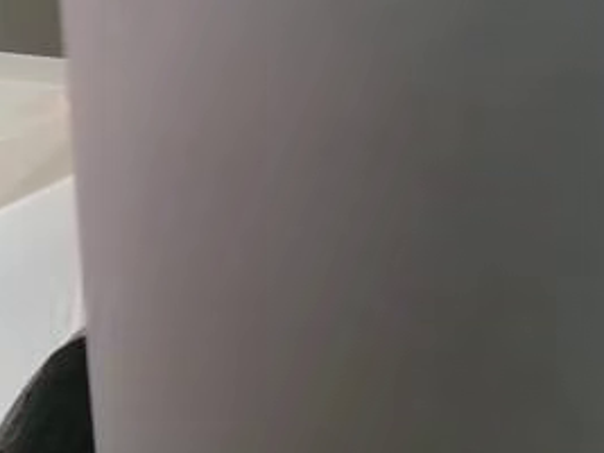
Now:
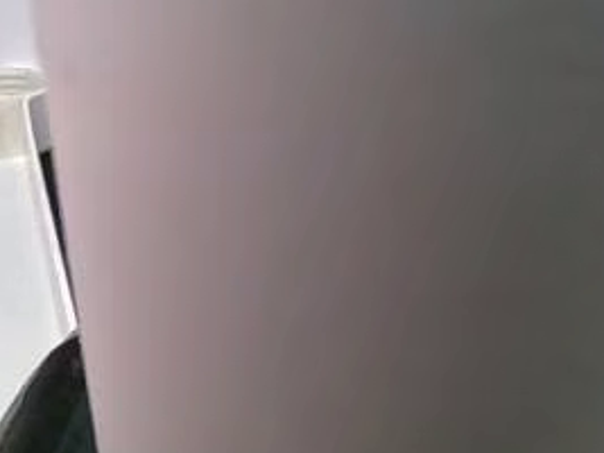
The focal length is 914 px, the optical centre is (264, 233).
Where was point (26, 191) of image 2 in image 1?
hidden
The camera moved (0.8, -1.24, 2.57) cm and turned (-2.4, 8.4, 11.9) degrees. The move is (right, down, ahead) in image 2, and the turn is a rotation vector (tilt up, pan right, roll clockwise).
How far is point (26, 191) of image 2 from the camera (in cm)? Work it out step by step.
Same point in image 1: hidden, so can't triangulate
Depth ≈ 39.6 cm
